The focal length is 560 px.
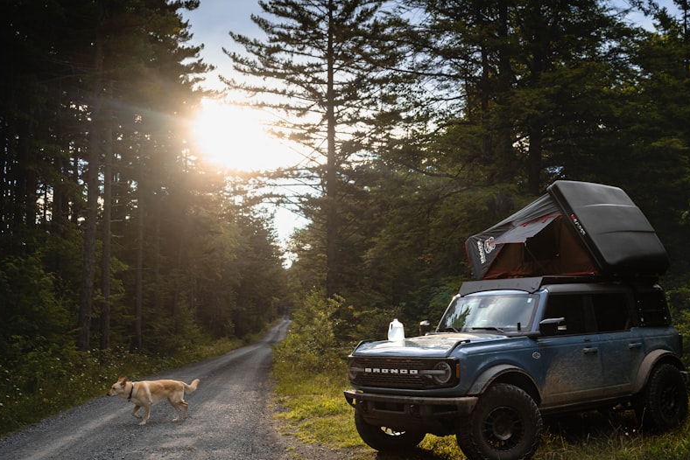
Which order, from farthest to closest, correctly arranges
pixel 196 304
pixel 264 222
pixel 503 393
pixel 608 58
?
pixel 264 222 → pixel 196 304 → pixel 608 58 → pixel 503 393

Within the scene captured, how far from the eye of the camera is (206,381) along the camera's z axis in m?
18.9

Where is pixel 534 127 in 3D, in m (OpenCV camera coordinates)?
(6.01, -3.25, 17.39)

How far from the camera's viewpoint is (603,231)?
7.89 metres

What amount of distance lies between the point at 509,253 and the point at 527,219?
0.65 m

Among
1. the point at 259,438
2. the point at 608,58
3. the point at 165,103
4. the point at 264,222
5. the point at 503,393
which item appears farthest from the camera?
the point at 264,222

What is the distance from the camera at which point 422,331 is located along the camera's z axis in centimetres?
853

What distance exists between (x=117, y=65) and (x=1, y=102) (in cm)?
401

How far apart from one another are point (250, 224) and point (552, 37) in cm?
4870

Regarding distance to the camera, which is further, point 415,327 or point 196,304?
point 196,304

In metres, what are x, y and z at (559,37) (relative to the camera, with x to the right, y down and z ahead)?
(6.52, -5.87, 16.78)

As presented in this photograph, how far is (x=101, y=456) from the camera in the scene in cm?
793

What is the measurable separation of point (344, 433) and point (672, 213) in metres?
14.8

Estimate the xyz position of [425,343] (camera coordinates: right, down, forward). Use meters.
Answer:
(1.04, 1.45, 6.99)

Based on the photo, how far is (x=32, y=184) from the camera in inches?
955

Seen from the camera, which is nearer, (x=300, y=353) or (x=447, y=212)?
(x=447, y=212)

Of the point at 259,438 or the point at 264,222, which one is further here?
the point at 264,222

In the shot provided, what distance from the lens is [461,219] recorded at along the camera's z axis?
56.3 ft

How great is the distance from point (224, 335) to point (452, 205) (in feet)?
134

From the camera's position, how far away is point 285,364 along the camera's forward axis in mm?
22890

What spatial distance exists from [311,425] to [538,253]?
16.3ft

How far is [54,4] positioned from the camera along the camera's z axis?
62.2 feet

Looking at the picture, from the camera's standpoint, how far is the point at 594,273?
786 centimetres
